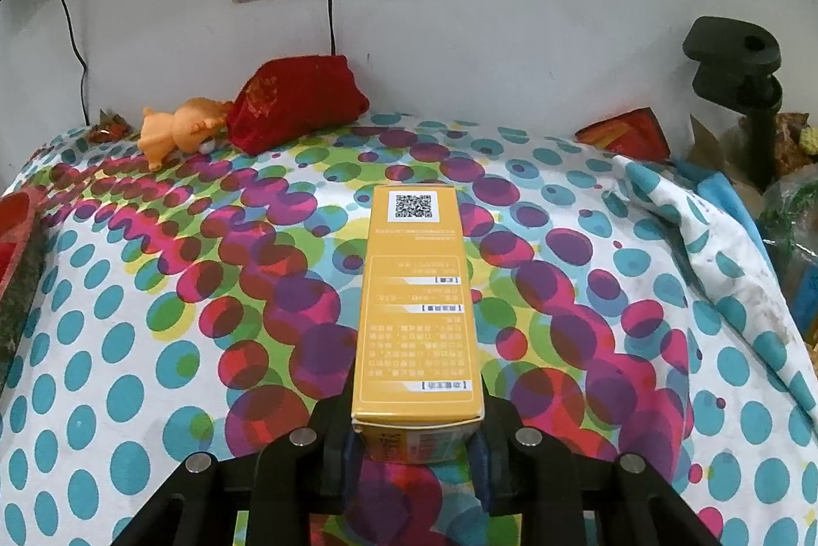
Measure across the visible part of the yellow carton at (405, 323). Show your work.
Actual size ~ 3.0 cm
Endpoints: (359, 323), (474, 323)
Apparent size = 474 - 359 = 115 px
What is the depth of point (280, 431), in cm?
11.4
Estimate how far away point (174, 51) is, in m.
0.227
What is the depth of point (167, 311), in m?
0.144
